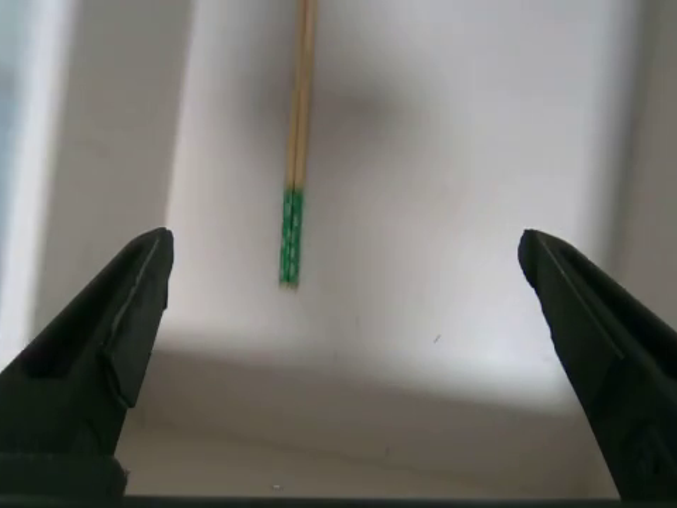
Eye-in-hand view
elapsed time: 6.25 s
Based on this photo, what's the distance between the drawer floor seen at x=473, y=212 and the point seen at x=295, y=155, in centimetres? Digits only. 13.9
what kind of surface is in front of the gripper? It's a plain, whitish flat surface with raised sides, like the inside of a drawer or box.
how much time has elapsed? 6.25 s have elapsed.
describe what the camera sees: Two thin wooden sticks with green ends lie side by side in a pale, shallow container, with dark gripper fingers at both sides of the frame.
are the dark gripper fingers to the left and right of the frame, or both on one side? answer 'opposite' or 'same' opposite
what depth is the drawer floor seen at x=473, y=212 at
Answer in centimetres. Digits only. 34.4
